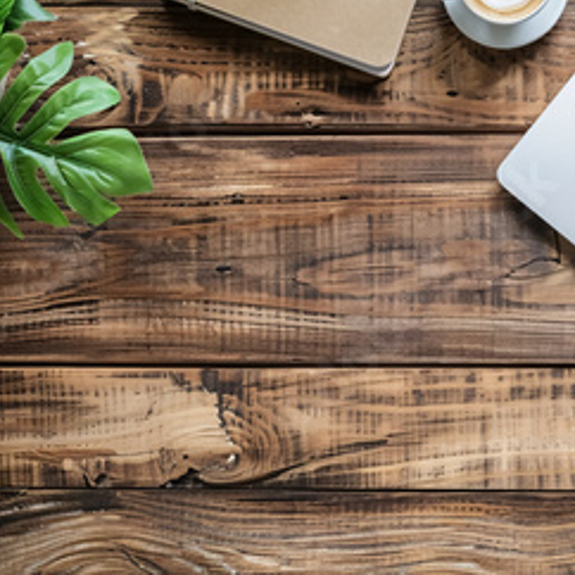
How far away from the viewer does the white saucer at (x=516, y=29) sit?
1.25 meters
